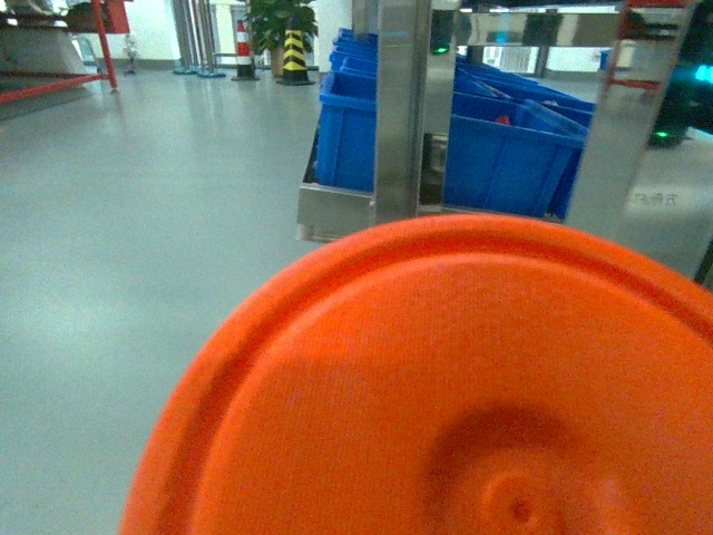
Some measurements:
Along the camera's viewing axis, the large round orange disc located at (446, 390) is 7.9 cm out.
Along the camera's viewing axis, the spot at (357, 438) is 7.5 cm out.
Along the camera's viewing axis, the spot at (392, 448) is 7.6 cm out.
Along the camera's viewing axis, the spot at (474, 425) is 7.8 cm out.
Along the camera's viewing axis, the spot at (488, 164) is 81.6 cm out.
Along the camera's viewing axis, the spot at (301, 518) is 7.2 cm out.
